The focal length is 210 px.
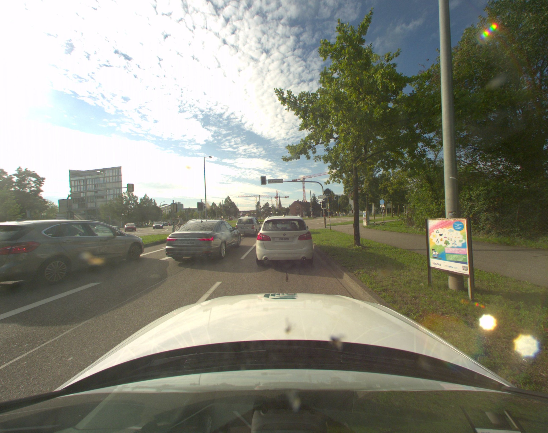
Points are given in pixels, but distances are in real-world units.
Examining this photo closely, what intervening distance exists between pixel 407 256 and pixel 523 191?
5118 millimetres

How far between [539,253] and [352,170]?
5.54 metres

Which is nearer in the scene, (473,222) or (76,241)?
(76,241)

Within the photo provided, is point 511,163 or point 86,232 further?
point 511,163

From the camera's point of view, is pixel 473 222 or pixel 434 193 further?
pixel 434 193

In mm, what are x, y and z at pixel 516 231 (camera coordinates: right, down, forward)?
(8202, 563, 7054)

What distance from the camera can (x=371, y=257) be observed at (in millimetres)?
6282

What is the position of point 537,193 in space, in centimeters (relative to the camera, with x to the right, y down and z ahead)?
(841, -70, 663)

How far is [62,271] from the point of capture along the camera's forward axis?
513cm

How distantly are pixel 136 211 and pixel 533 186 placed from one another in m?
83.3

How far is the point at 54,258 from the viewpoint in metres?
5.01

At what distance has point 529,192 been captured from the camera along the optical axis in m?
7.04

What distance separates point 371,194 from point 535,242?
27585mm

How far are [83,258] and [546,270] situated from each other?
1086 cm

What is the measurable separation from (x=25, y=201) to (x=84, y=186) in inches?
1226

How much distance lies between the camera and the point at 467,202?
8871 millimetres

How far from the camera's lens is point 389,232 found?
13.4m

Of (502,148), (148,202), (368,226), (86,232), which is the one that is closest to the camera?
(86,232)

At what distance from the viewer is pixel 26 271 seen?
14.7 ft

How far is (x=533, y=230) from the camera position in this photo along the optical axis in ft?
21.7

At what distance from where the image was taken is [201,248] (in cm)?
667

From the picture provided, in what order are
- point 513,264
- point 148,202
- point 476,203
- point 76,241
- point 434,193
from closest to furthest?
point 513,264 < point 76,241 < point 476,203 < point 434,193 < point 148,202

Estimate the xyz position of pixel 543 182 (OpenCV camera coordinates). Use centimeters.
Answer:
(874, -106, 675)
